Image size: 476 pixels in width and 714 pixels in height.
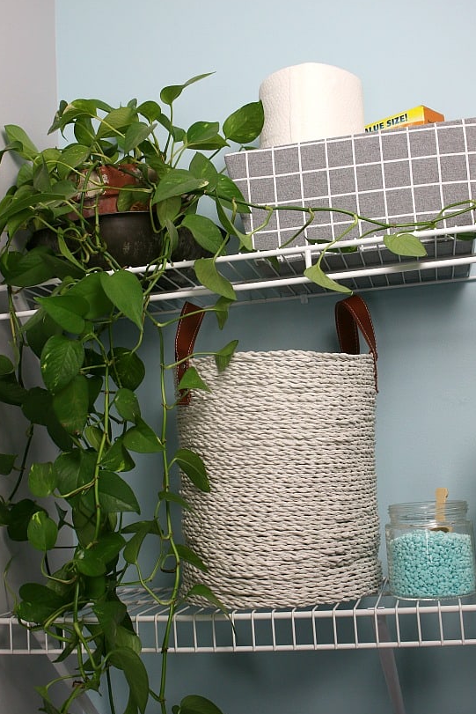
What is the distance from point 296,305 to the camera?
1.20m

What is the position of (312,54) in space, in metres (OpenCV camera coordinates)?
(0.12, -0.49, 1.23)

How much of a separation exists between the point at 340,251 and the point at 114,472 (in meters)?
0.39

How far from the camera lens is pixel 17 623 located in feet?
3.25

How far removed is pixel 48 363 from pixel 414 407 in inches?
22.3

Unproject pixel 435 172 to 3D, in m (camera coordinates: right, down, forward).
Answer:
(0.24, -0.23, 0.93)

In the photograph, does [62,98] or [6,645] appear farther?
[62,98]

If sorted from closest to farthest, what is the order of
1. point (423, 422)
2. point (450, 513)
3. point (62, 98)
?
point (450, 513)
point (423, 422)
point (62, 98)

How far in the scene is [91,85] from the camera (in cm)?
133

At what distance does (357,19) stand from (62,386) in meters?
0.78

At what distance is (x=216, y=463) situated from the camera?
3.08 ft

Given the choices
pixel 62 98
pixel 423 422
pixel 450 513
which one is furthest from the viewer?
pixel 62 98

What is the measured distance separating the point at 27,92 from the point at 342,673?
1027mm

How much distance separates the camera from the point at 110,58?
4.33ft

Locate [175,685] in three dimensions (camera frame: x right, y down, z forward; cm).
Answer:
(-10, 50, 118)

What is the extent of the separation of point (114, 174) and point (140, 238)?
105 mm

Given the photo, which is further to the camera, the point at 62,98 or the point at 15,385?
the point at 62,98

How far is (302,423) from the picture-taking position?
925 millimetres

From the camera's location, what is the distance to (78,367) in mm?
832

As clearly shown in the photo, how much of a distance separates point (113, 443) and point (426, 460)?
465 millimetres

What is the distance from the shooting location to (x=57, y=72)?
4.39ft

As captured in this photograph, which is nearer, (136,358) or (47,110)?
(136,358)

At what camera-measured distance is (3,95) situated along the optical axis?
1.16 metres
